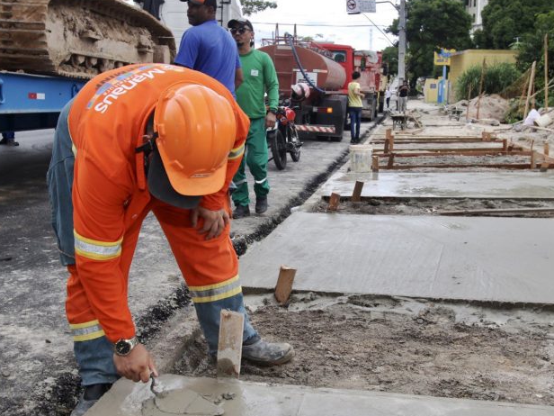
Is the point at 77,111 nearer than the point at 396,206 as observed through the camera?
Yes

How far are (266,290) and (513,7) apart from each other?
60571 mm

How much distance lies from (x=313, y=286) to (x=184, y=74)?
1.99 metres

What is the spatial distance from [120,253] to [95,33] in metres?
6.10

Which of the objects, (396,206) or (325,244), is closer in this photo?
(325,244)

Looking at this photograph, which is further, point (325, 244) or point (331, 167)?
point (331, 167)

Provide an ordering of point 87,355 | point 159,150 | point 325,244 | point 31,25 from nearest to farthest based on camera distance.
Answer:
point 159,150
point 87,355
point 325,244
point 31,25

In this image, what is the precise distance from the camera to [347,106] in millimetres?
16555

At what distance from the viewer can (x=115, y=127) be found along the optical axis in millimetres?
2245

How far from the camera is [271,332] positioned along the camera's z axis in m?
3.59

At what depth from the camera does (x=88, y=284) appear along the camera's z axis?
2.35 meters

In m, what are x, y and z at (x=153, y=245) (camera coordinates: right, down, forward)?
(-0.98, 0.30, 5.36)

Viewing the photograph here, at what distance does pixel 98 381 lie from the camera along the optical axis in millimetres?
2723

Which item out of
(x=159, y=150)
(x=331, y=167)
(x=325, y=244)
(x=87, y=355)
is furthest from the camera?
(x=331, y=167)

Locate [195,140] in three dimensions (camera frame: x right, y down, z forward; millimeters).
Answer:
(-265, -218, 2193)

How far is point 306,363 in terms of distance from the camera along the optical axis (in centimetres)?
319

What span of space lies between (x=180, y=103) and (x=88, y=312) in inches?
36.6

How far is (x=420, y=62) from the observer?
64765mm

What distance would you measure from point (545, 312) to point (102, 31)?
6.57m

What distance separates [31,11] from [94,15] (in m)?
1.65

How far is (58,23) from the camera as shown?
7138mm

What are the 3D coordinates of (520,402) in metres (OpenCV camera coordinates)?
(1.01, 0.80, 2.73)

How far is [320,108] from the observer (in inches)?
585
